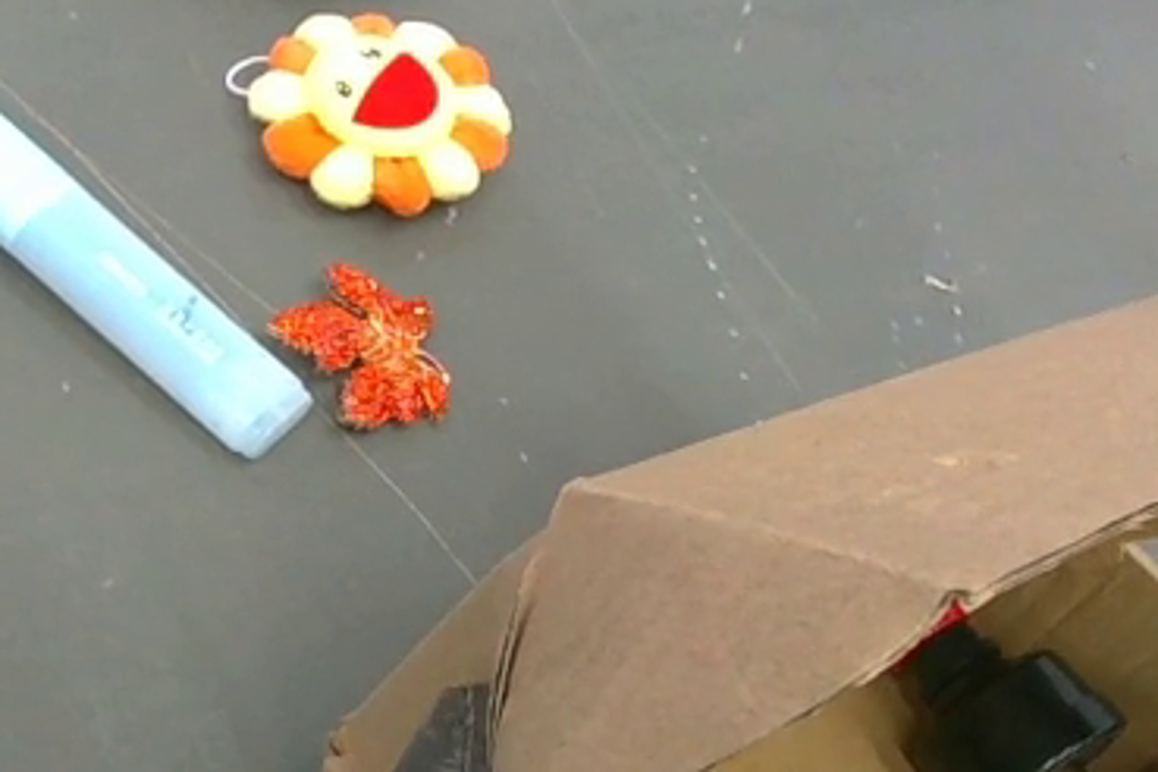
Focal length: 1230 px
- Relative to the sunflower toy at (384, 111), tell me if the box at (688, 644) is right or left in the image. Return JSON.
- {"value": "right"}
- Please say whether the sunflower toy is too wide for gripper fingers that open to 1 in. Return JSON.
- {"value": true}
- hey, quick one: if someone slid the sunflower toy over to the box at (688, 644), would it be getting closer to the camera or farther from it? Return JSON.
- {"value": "closer"}
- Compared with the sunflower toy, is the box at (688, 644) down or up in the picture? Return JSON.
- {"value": "down"}
